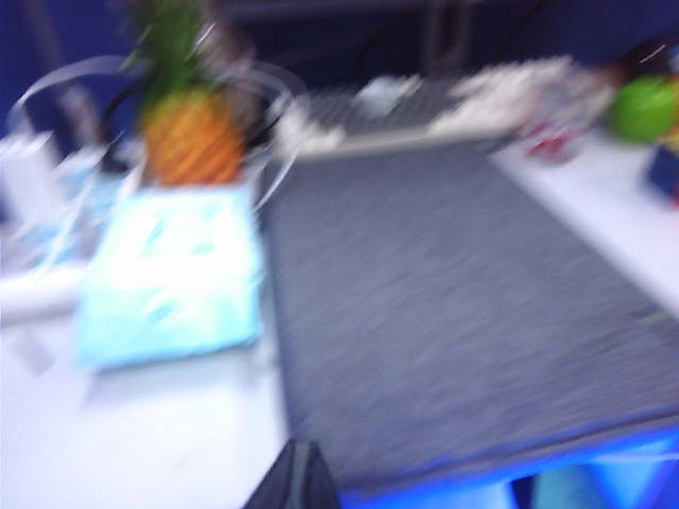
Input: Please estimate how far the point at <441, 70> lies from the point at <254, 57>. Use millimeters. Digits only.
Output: 266
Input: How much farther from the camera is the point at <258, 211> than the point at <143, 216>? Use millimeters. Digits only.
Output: 61
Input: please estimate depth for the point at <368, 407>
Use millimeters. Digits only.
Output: 265
